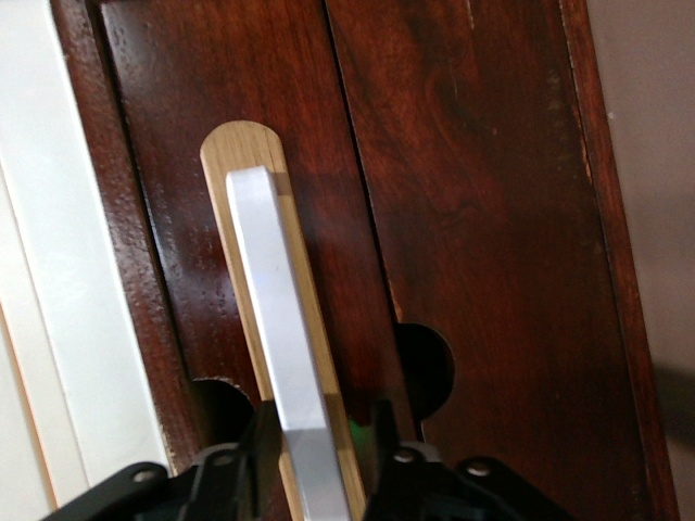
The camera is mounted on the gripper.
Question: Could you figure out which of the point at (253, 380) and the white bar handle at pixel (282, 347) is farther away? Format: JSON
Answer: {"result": "point at (253, 380)"}

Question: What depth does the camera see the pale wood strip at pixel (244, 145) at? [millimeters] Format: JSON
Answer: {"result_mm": 150}

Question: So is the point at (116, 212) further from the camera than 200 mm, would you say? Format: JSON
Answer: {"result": false}

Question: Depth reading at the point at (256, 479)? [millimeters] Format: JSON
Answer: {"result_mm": 125}

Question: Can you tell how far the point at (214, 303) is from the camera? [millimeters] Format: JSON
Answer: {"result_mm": 156}

